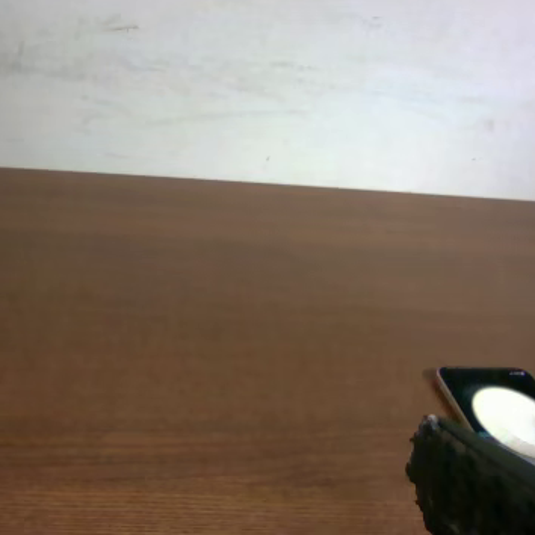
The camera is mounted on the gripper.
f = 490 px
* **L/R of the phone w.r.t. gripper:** Right.
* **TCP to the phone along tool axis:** 18.5 centimeters.
